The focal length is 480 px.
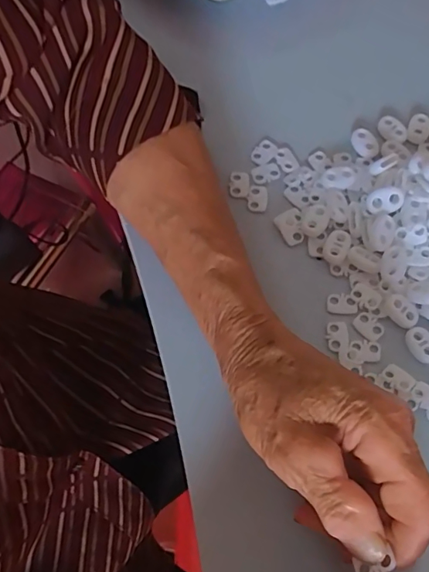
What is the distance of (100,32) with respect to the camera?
0.291 m

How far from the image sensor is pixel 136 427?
0.414 meters

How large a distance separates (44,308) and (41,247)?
0.516 metres

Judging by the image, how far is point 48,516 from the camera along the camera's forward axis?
359 millimetres

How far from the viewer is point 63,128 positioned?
0.978 feet

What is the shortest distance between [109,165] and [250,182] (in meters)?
0.089

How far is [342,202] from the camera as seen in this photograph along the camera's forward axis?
0.976ft

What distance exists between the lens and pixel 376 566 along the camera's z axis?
0.171 meters

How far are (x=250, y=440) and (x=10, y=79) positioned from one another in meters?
0.213

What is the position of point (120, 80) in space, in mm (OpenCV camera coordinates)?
(-45, -105, 292)

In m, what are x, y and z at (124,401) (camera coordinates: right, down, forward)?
(-0.074, 0.105, 0.423)

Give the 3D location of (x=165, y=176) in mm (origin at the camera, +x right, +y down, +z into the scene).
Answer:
(-22, -53, 271)

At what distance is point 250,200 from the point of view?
0.318 meters

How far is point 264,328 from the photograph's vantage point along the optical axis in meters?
0.223

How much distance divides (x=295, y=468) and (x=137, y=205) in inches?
6.53

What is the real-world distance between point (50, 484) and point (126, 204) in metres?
0.191

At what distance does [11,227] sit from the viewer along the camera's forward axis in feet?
3.026
